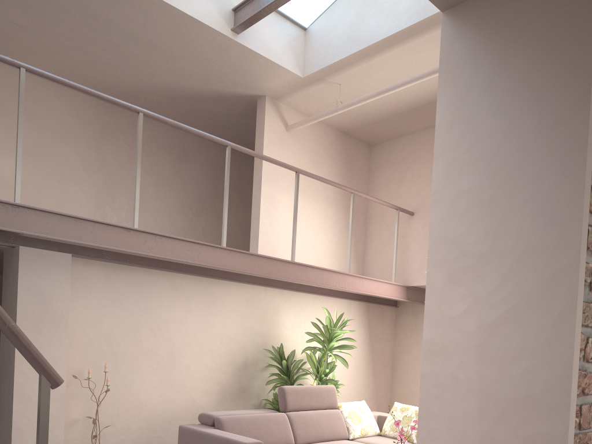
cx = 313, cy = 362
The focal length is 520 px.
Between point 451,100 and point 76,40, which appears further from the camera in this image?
point 76,40

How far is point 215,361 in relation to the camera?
5.71 meters

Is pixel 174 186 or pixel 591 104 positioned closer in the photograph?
pixel 591 104

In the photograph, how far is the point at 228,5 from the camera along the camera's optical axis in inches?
195

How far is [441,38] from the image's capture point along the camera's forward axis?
1.38 m

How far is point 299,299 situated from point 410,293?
153cm

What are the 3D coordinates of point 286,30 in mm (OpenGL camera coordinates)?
(-285, 3462, -5470)

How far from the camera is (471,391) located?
1.29 meters

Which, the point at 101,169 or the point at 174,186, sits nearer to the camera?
the point at 101,169

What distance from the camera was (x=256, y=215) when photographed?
244 inches

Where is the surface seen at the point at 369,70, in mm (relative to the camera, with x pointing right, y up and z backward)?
(575, 3031, -5444)

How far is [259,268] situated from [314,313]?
167 centimetres

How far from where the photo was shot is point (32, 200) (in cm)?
600

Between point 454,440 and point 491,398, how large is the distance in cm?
15

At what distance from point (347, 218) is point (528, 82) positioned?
614 centimetres

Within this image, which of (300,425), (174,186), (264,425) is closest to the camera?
(264,425)

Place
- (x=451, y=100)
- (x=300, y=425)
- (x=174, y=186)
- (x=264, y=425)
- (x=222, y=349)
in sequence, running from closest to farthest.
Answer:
(x=451, y=100) → (x=264, y=425) → (x=300, y=425) → (x=222, y=349) → (x=174, y=186)

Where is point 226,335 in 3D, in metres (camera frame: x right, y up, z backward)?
(-0.97, 0.30, -5.79)

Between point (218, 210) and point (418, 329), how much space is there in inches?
135

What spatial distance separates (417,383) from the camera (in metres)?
7.62

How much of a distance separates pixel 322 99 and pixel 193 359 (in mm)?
3401

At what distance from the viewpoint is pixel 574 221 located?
3.71 feet

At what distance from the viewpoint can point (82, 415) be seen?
4746 millimetres
